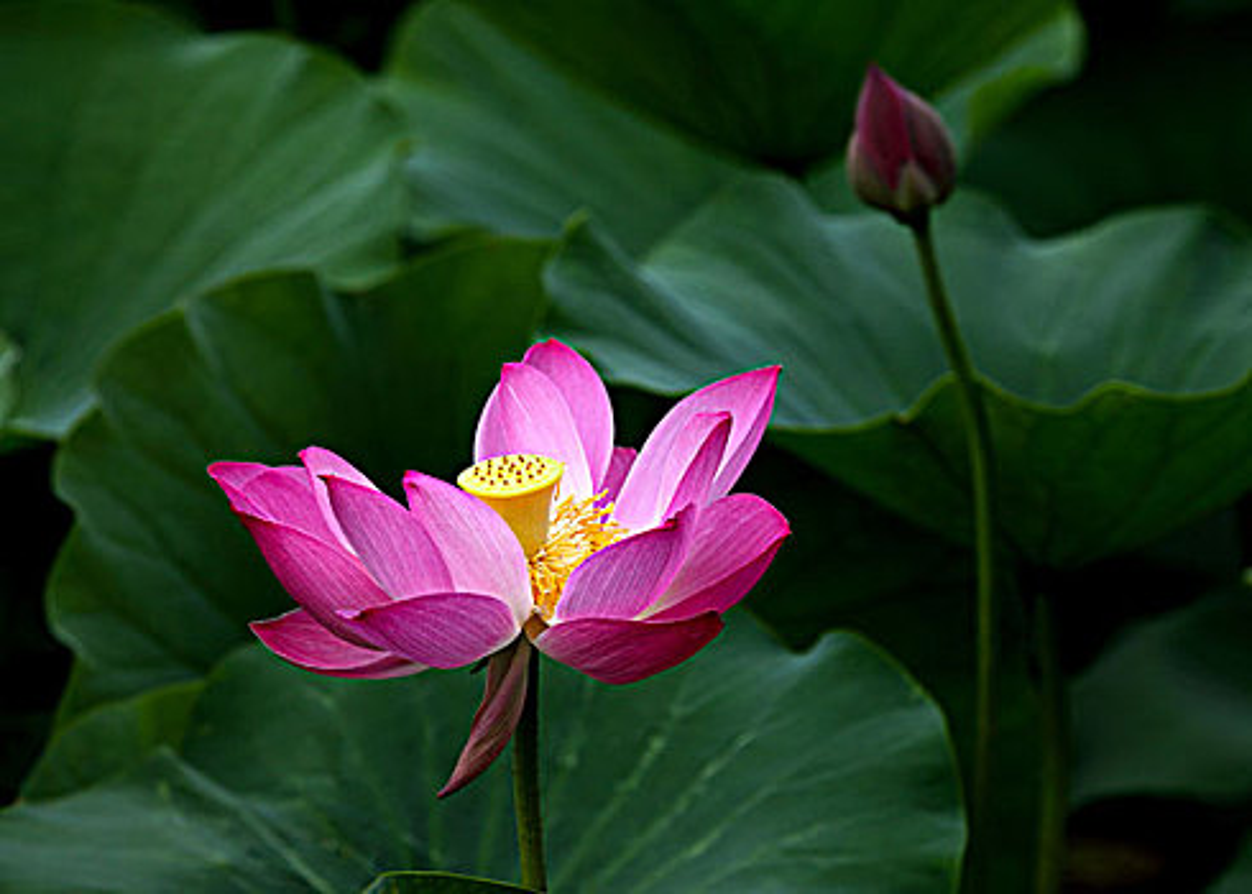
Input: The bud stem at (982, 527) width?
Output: About 7 millimetres.
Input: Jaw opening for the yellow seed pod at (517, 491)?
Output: I'd put it at 30 millimetres.
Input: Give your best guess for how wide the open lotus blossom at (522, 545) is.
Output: I'd estimate 173 millimetres.
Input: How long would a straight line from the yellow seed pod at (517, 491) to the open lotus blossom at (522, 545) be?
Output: My estimate is 27 millimetres.
